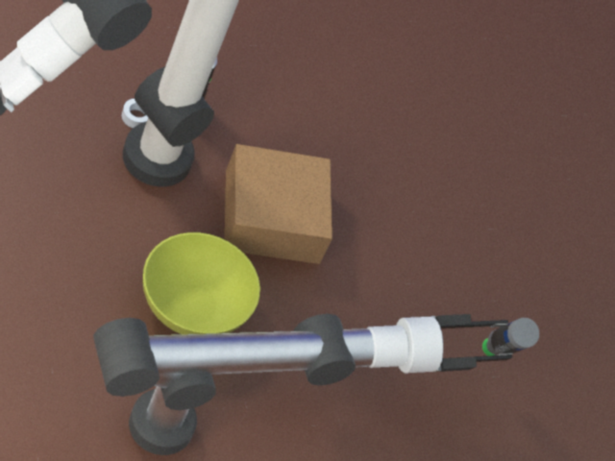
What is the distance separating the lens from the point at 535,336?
2.523m

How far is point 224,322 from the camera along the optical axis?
261.5 cm

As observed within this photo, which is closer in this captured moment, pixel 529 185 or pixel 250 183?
pixel 250 183

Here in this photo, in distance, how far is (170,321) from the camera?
8.276 feet

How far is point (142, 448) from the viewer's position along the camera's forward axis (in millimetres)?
2459

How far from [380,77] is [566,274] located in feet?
1.633

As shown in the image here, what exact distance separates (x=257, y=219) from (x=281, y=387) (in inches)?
10.89

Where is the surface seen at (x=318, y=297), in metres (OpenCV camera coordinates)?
(0.018, 0.109, 2.707)

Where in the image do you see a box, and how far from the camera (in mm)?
(278, 204), 2696 mm

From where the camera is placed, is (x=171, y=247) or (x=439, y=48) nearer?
(x=171, y=247)

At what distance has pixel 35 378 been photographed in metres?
2.482

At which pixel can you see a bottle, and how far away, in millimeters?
(511, 337), 2516 millimeters

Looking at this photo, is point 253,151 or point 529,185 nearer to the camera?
point 253,151

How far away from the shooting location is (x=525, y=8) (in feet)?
10.607

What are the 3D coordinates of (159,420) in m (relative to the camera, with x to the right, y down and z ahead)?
(-0.217, 0.277, 2.426)

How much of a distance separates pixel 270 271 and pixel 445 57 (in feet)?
2.084

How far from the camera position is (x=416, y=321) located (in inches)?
99.17

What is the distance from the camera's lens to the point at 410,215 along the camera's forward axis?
9.377 ft

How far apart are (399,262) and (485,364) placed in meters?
0.227
